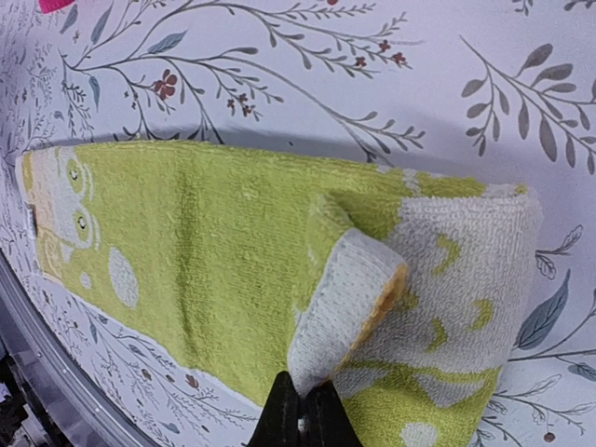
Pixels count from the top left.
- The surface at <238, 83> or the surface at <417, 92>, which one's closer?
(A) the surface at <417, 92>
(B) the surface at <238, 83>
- A
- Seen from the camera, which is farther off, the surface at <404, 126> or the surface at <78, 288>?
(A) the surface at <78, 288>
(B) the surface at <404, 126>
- A
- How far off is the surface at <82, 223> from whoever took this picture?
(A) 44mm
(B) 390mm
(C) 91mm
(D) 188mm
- D
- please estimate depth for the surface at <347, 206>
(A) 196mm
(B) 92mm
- B
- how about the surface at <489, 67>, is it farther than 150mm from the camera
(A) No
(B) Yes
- A
